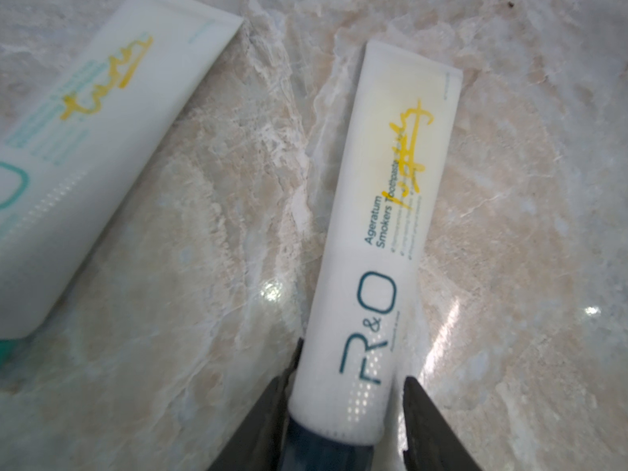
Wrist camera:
Sideways distance, fingertips to the teal-capped tube at pixel <71, 156>, in mm? Number only. Count right as positive.
=> -86
How far must I push the gripper forward so the fingertips line up with the teal-capped tube at pixel <71, 156>, in mm? Number only.
=> 22
